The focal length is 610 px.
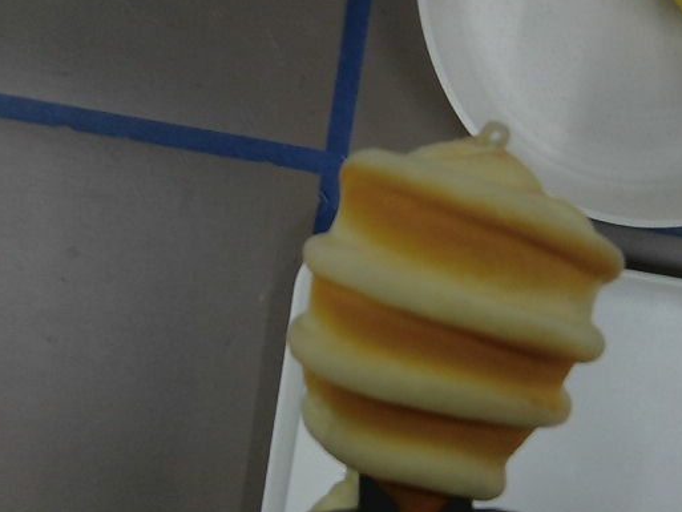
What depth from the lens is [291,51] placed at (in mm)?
259

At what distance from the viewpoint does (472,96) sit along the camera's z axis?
0.24 m

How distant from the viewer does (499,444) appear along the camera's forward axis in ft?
0.37

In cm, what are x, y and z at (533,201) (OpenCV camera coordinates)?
(3.4, -1.0, 10.7)

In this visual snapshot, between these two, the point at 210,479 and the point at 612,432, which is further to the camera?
the point at 210,479

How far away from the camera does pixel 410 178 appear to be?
10.5 centimetres

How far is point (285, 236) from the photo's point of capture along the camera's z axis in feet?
0.93

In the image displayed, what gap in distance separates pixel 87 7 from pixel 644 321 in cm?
28.2

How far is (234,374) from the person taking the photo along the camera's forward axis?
11.90 inches

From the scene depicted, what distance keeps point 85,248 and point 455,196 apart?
0.23 metres

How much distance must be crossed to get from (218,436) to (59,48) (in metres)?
0.19

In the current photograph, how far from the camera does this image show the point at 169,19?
0.26 m

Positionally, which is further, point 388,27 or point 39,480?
point 39,480

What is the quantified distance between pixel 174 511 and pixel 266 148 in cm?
19.8

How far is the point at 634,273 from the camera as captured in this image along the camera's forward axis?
267 millimetres

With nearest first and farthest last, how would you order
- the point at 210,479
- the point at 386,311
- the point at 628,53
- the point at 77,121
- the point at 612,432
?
the point at 386,311
the point at 628,53
the point at 77,121
the point at 612,432
the point at 210,479

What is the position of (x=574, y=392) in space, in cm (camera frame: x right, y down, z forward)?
(11.3, 6.6, 29.4)

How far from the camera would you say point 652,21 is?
0.25 m

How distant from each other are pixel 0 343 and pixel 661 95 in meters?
0.32

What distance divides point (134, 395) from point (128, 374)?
0.039ft

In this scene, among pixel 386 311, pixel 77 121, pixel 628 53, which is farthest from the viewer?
pixel 77 121

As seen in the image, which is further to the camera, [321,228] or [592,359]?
[321,228]

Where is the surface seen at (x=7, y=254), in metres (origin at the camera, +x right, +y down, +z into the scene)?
(-0.155, -0.001, 0.291)
